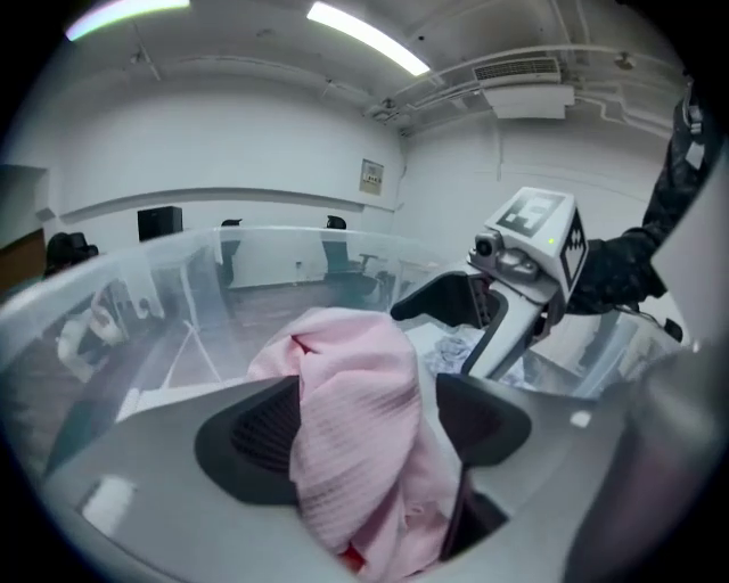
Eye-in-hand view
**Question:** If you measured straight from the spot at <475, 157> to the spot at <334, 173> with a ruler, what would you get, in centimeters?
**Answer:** 205.4

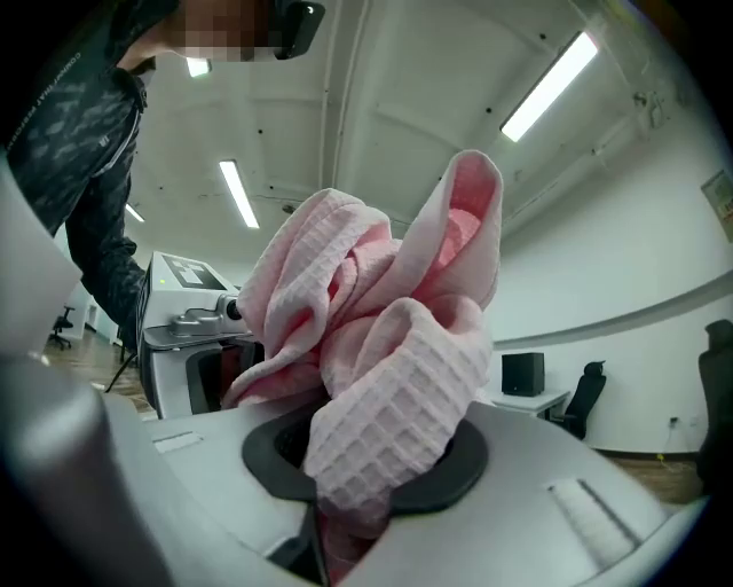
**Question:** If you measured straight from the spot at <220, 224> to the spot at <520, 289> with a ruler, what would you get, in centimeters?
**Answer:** 590.3

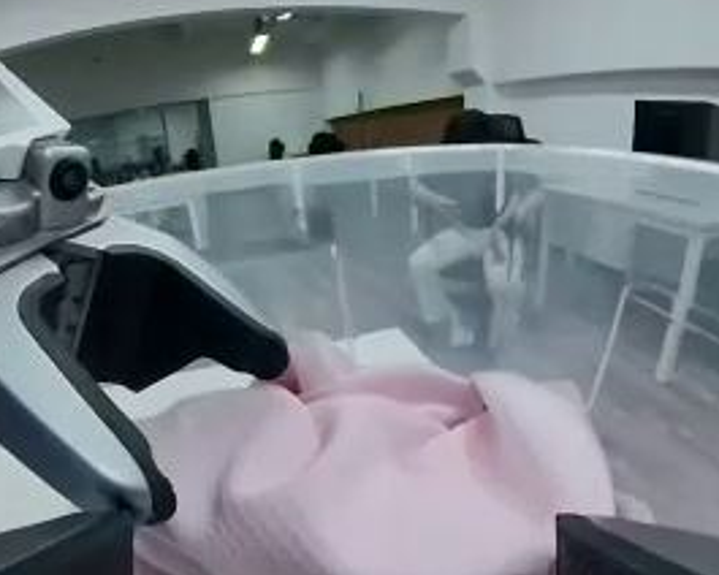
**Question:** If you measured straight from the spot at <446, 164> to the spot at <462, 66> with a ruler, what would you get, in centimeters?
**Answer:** 404.7

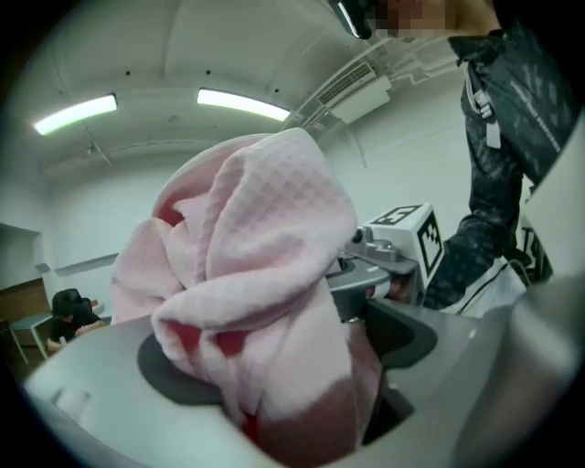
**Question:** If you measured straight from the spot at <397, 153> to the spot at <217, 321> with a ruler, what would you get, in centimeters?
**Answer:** 261.7

